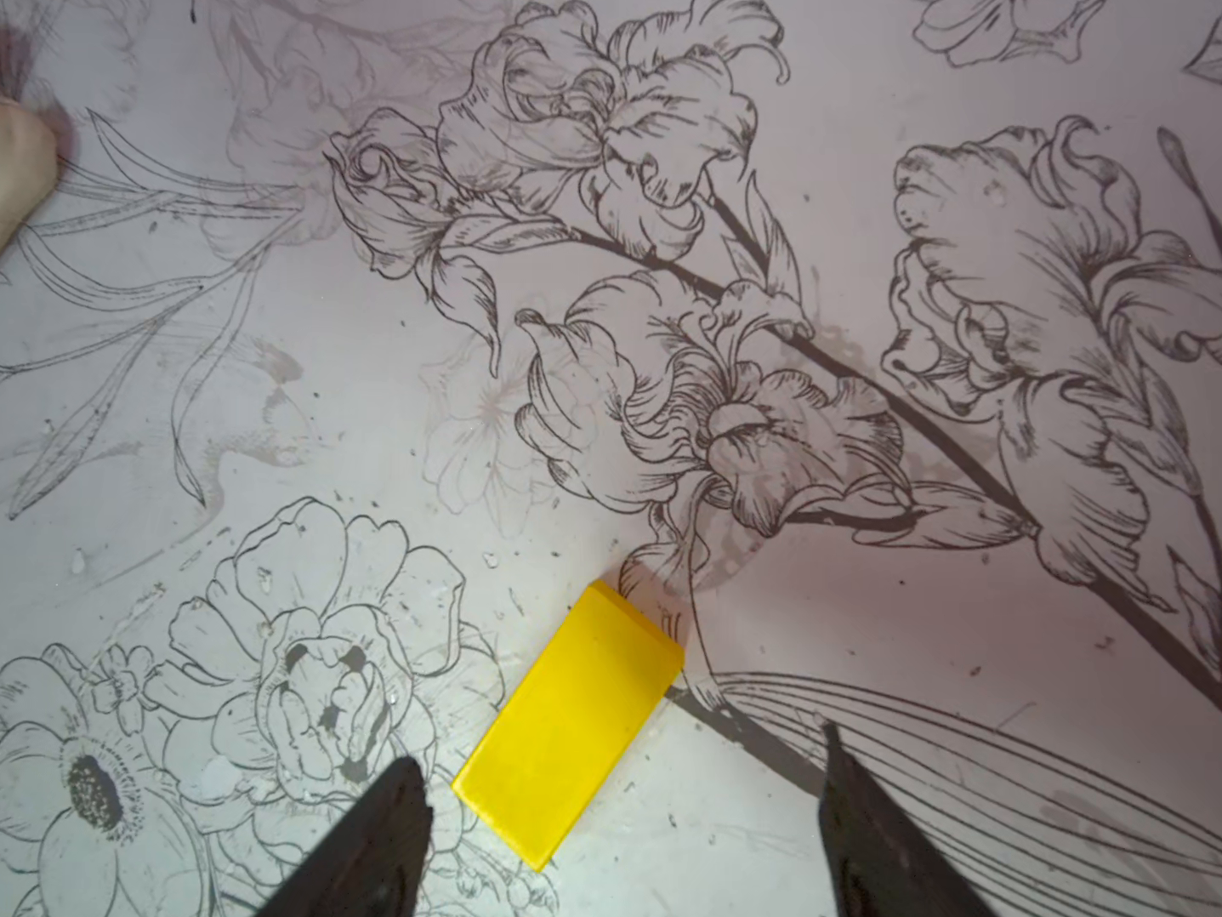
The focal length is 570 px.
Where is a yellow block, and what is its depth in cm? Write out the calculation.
Location: (568, 723)
Endpoints: (494, 830), (642, 616)
Span in the image = sqrt((642 - 494)**2 + (830 - 616)**2) = 260 px
Actual span ~ 6.2 cm
Depth = focal length * actual span / span in the image = 570 * 6.2 / 260 = 13.6 cm
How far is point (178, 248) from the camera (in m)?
0.189
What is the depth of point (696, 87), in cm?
17.0
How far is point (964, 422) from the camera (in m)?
0.150
